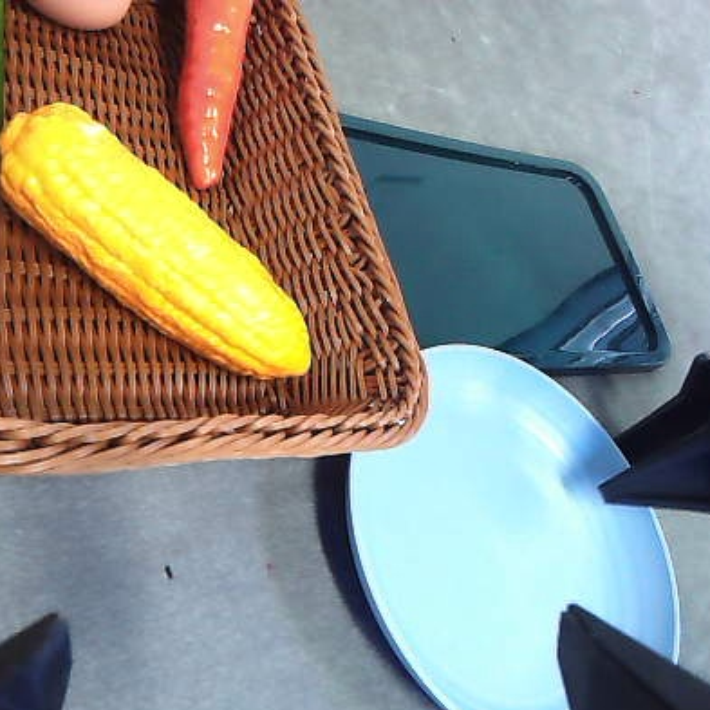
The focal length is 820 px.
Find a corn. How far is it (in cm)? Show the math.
Position in the image: (73, 179)
Edge pixels: (10, 123), (297, 375)
Apparent size = √((297 − 10)² + (375 − 123)²) = 382 px
Actual size ≈ 13.9 cm
Depth = focal length × actual size ÷ apparent size = 820 × 13.9 ÷ 382 = 29.8 cm
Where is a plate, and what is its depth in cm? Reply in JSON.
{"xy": [481, 523], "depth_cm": 40.4}
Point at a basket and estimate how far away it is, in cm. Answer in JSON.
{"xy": [11, 362], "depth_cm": 30.1}
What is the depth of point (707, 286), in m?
0.65
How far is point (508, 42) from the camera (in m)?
0.64
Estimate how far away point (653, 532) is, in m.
0.44
